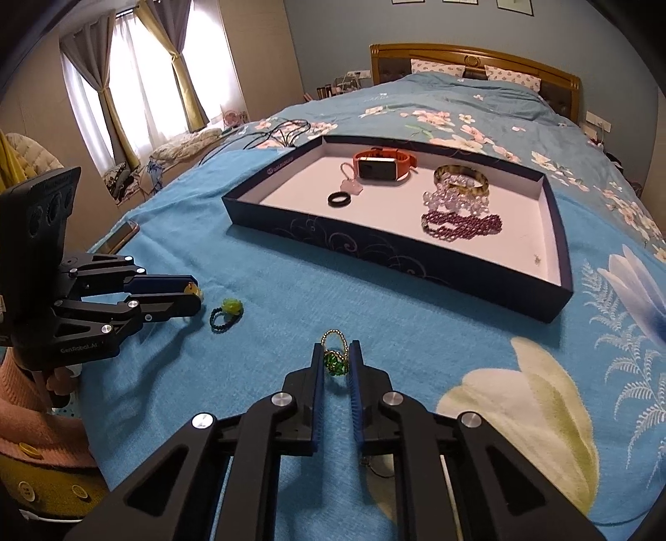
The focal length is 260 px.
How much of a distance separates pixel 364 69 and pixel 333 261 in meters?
2.58

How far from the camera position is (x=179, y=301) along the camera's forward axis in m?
0.15

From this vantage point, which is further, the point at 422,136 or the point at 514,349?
the point at 422,136

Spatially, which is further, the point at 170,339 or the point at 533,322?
the point at 170,339

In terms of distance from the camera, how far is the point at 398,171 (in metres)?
0.24

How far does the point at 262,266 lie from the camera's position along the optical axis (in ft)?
0.63

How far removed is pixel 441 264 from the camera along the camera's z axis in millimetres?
141

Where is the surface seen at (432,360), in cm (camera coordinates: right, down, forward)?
(5.2, 3.8, 12.4)

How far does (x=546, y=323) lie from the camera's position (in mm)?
120

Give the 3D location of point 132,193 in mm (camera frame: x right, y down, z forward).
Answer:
(-1524, -716, 1386)

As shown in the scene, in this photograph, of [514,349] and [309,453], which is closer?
[309,453]

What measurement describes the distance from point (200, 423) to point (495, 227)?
231 millimetres

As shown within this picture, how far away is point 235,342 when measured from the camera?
0.15 meters

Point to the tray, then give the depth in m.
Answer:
(396, 258), 0.160 m

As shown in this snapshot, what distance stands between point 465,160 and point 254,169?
27.6cm

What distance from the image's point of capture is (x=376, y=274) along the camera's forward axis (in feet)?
0.56

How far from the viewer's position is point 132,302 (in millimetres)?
125

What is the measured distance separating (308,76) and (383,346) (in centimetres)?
306.4
